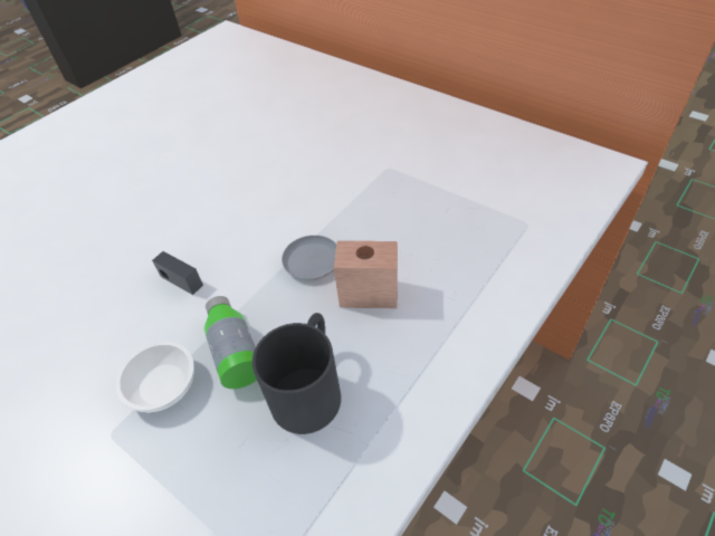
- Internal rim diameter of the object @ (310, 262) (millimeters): 79mm
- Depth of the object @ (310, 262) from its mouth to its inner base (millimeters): 9mm
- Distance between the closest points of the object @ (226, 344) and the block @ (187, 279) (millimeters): 55mm
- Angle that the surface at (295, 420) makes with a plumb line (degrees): 0°
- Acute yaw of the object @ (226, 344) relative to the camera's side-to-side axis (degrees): 66°
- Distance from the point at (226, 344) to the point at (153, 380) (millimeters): 106mm
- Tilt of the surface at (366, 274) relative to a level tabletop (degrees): 89°
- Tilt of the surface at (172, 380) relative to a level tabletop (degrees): 0°
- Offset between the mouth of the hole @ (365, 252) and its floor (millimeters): 15mm
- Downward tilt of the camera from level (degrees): 49°
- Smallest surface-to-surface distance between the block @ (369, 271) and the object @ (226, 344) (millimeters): 115mm
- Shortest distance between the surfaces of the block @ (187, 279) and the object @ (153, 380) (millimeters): 92mm
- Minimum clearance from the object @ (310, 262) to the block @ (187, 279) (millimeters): 110mm
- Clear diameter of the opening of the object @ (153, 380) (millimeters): 78mm
